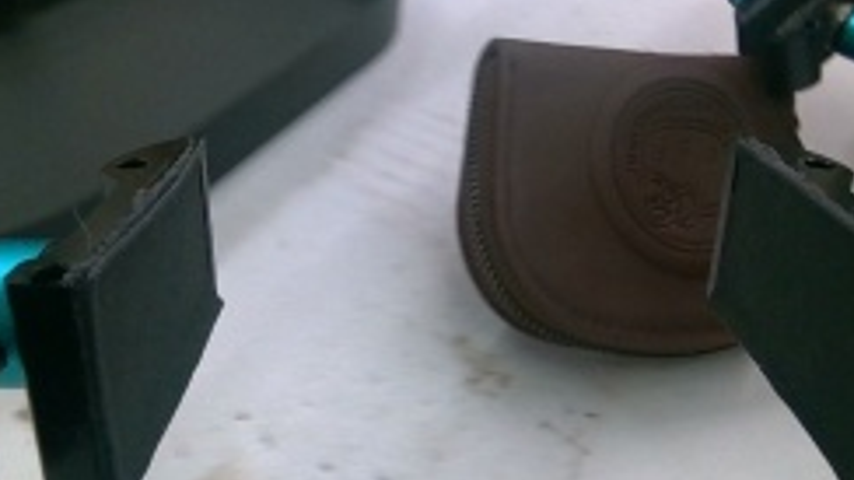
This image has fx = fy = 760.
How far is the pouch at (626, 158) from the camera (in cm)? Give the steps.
Actual size ≈ 8.3 cm
Edge pixels: (603, 348), (640, 52)
Apparent size = √((640 - 603)² + (348 - 52)²) = 298 px
Depth = focal length · actual size / apparent size = 760 · 8.3 / 298 = 21.2 cm
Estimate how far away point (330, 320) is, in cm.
21.9
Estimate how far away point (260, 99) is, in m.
0.261
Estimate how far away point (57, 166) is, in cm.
25.6
